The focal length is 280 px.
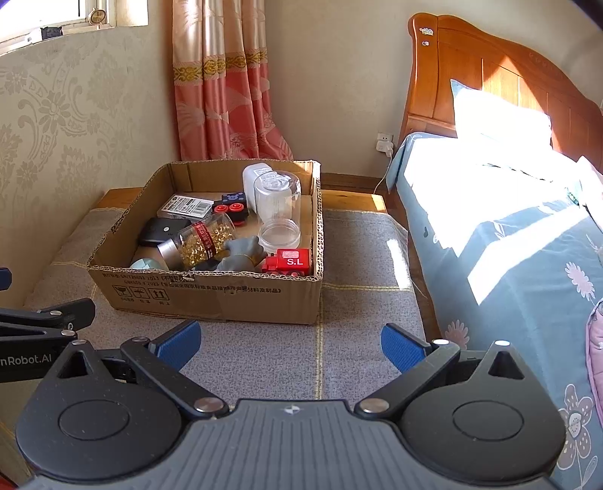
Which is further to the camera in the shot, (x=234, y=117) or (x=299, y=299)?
(x=234, y=117)

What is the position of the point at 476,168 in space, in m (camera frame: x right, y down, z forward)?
(0.722, -0.353, 0.884)

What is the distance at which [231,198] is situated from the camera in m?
0.395

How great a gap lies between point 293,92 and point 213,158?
2.070ft

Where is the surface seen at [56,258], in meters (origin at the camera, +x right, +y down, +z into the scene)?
(-0.397, 0.000, 0.352)

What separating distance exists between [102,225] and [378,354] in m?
0.466

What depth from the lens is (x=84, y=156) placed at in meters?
0.415

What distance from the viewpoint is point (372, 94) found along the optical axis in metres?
1.192

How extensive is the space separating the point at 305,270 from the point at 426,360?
0.747 feet

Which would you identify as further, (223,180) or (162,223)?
(223,180)

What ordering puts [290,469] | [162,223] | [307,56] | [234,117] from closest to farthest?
[290,469]
[162,223]
[234,117]
[307,56]

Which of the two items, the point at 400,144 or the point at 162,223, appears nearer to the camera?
the point at 162,223

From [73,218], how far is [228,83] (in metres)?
0.704

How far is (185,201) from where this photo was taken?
41.5cm

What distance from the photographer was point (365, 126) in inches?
51.95

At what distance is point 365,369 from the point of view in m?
0.264

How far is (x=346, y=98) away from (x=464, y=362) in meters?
1.431

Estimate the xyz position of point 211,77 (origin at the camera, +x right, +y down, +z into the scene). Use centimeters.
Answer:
(-24.0, -54.2, 69.2)

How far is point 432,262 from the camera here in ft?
2.813

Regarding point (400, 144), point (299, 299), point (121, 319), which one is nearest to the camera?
point (299, 299)

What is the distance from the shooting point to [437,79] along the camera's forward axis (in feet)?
3.096

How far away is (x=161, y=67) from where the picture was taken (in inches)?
24.38

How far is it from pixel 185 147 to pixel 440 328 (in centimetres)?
101.2
